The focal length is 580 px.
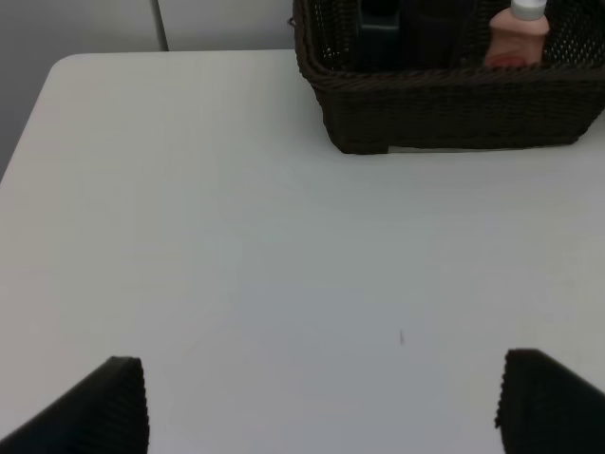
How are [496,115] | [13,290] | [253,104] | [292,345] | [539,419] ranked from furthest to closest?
1. [253,104]
2. [496,115]
3. [13,290]
4. [292,345]
5. [539,419]

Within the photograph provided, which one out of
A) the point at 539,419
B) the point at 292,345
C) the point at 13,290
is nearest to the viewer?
the point at 539,419

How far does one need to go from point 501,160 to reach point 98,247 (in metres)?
0.368

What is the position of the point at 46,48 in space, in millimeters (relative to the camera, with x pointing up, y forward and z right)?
(216, 708, -311)

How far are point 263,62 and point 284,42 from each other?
2.43 inches

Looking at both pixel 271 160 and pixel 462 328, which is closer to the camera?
pixel 462 328

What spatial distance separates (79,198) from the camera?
521mm

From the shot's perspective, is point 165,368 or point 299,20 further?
point 299,20

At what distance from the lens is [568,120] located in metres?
0.515

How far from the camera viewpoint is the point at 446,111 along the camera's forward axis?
0.499 meters

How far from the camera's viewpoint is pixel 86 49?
70.9 centimetres

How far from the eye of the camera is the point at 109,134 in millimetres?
578

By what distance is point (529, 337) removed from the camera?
420 mm

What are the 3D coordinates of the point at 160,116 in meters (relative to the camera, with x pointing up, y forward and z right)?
(0.114, 0.595, -0.146)

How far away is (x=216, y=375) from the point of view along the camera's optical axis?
40.6 centimetres

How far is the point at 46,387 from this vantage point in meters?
0.404

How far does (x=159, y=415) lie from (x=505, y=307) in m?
0.261

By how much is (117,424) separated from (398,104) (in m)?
0.426

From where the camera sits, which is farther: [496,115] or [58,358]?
[496,115]

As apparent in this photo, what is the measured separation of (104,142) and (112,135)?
0.012 meters

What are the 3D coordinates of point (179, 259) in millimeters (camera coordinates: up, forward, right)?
(-27, 473, -101)

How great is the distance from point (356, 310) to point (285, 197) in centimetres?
13.2

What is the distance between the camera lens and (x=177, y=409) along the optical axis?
1.283ft
